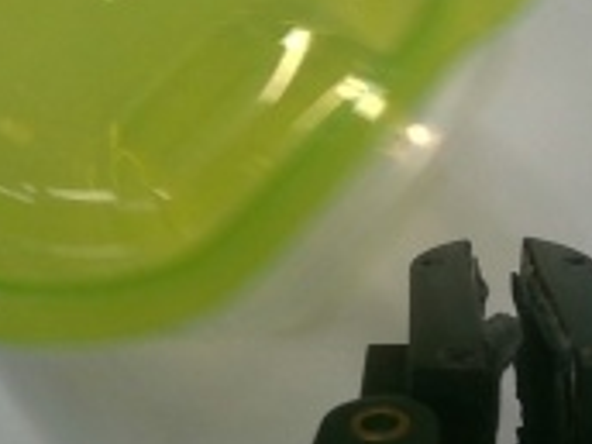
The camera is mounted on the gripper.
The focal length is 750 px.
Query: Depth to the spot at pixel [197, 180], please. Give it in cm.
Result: ~16.6cm
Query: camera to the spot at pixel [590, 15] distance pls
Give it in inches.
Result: ~6.0in
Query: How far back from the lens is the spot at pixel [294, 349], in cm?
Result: ~14.8cm
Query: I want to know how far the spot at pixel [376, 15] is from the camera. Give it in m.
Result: ~0.169m
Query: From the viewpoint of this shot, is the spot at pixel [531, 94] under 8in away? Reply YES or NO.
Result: YES
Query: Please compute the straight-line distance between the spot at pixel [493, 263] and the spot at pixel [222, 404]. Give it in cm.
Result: ~5.9cm
